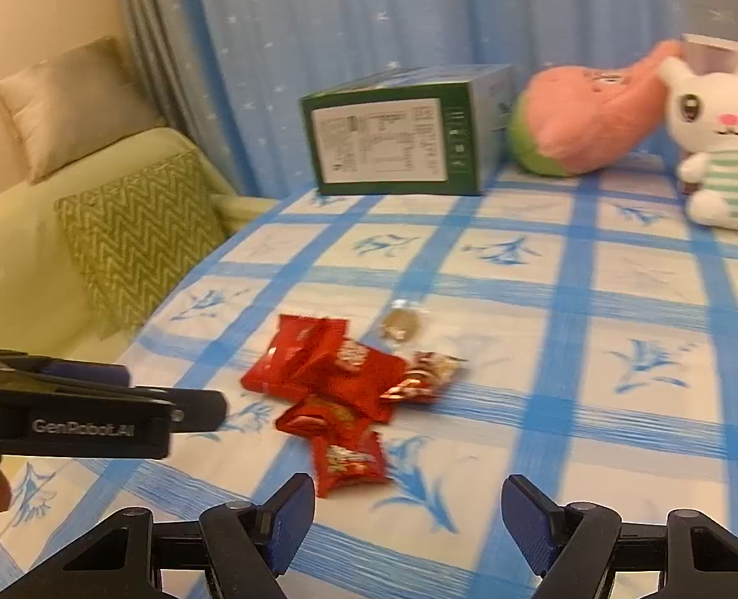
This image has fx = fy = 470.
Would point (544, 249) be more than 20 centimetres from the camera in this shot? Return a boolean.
True
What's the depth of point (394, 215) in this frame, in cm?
It's 49.2 centimetres away.
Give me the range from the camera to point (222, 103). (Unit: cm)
126.8 centimetres, roughly.
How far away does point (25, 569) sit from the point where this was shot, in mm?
Point (25, 569) sits about 204 millimetres away.
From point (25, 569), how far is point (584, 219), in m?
About 0.530 metres, straight-line.
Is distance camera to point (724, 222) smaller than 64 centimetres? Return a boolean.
True
